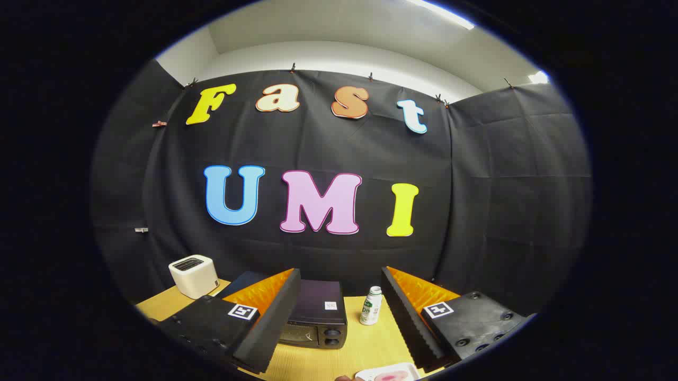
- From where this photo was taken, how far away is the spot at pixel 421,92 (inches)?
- 39.0 inches.
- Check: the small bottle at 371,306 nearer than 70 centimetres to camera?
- Yes.
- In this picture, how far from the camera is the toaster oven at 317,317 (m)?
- 0.300 metres.
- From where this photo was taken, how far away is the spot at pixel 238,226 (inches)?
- 28.1 inches.
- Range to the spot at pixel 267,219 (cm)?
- 74.4 centimetres.
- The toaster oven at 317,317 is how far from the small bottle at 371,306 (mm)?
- 212 millimetres.
